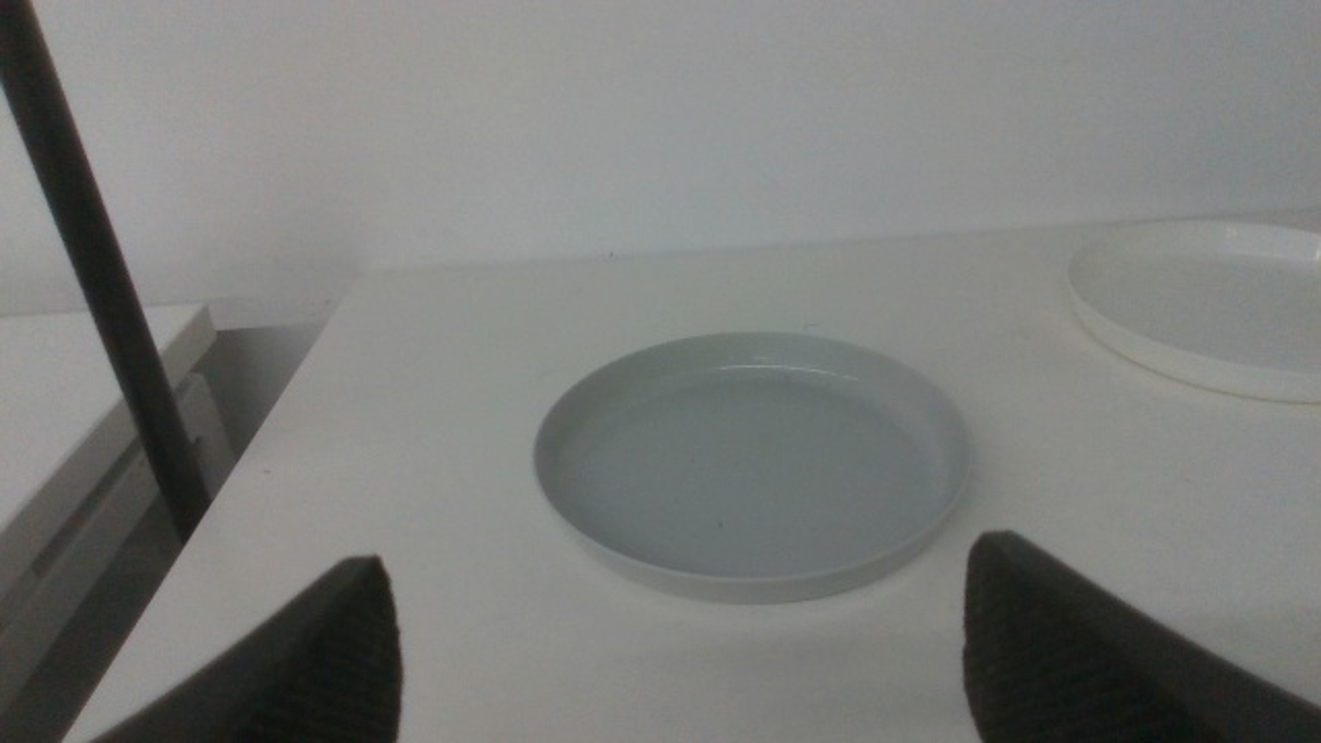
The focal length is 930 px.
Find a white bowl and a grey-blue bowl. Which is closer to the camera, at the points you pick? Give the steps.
White bowl: pixel (1218, 306), depth: about 50.6 cm
Grey-blue bowl: pixel (754, 465), depth: about 40.7 cm
Compare the depths: 40.7 < 50.6
Closer: grey-blue bowl
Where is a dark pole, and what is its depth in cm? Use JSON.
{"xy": [104, 267], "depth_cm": 39.9}
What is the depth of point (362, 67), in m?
0.564
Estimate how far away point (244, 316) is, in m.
0.651
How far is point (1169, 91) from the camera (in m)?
0.568
